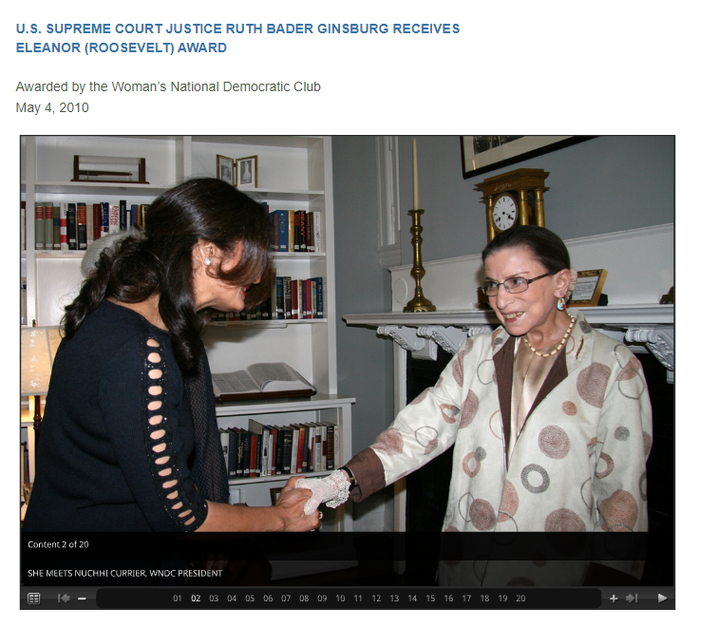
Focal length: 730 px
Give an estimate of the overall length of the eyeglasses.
0.16 meters
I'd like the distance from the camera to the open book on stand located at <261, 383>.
2.56 meters
